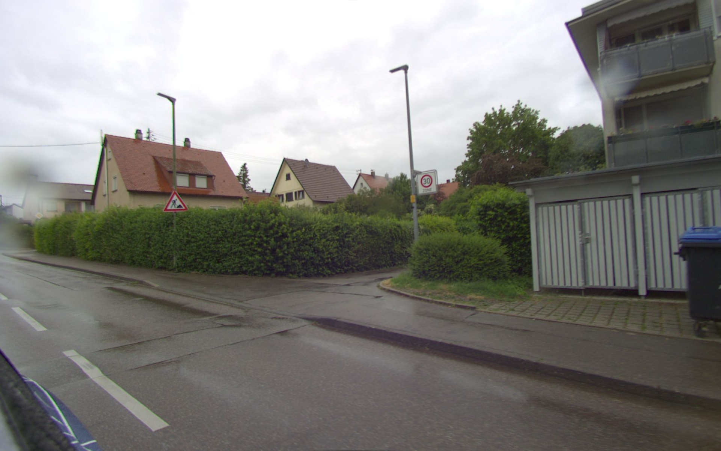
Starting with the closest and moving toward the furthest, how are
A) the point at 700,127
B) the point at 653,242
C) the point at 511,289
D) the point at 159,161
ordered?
the point at 653,242, the point at 511,289, the point at 700,127, the point at 159,161

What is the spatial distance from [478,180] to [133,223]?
1040 inches

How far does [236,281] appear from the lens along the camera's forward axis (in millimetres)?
12411

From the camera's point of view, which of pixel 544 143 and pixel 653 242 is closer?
pixel 653 242

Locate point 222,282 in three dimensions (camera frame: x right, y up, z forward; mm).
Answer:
(-4381, -1858, 12388)

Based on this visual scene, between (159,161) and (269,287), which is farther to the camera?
(159,161)

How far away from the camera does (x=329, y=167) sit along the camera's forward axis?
5246 centimetres

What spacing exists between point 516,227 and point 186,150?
1375 inches

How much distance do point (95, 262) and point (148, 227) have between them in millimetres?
7931

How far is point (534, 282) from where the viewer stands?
860 cm

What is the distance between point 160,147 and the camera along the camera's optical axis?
115 ft

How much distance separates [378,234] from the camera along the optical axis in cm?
1699

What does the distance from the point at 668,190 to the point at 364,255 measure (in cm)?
1127

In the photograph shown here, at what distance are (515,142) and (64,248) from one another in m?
39.6

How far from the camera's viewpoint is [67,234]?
74.9 feet

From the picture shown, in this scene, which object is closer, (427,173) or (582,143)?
(427,173)

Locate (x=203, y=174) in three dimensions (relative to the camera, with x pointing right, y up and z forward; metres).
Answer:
(-13.81, 4.37, 34.16)

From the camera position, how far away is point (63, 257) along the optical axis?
23621mm

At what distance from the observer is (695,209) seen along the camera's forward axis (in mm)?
6133

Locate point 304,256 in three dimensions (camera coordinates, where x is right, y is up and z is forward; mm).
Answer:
(-1854, -1144, 13732)

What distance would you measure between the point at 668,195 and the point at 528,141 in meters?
32.3

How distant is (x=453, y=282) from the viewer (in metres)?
8.55

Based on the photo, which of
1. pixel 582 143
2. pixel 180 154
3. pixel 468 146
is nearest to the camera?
pixel 582 143
